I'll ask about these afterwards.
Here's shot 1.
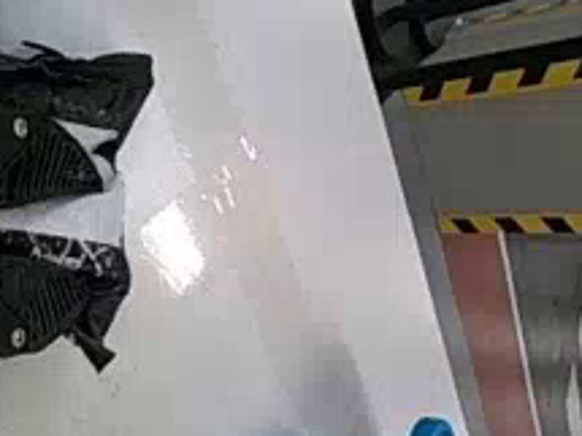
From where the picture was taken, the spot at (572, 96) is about 6.9 ft away.
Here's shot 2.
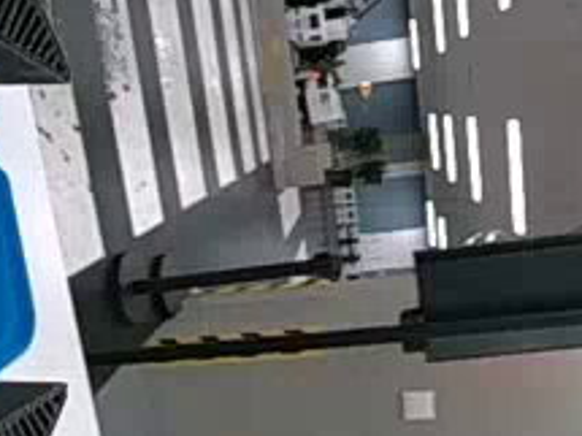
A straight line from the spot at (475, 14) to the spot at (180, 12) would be 17.0 ft long.
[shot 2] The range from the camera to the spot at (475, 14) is 25.2 ft.
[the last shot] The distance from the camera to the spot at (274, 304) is 9.5 ft.
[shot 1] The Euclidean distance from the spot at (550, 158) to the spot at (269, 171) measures 7.1 ft.
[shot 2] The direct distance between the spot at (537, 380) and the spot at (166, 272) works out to 5.8 ft.
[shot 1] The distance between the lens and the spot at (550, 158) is 7.4 ft.
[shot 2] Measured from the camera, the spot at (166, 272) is 9.7 ft away.
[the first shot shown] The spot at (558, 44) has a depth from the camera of 4.4 ft.
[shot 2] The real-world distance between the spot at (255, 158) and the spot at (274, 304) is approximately 10.3 ft.
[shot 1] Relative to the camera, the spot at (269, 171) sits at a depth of 1.1 ft.
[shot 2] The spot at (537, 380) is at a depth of 7.9 ft.
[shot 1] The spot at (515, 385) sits 12.2 ft from the camera.
